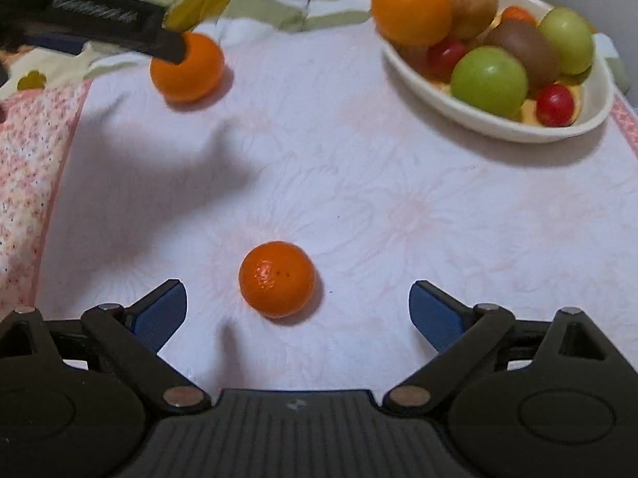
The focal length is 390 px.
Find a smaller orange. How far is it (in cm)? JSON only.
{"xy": [277, 272], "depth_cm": 17.5}
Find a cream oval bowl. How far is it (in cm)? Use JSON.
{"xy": [497, 129], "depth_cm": 20.8}
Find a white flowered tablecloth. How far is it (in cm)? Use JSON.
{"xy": [394, 212], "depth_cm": 21.8}
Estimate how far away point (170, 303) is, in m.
0.12
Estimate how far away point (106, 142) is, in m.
0.27
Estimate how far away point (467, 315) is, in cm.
9.6
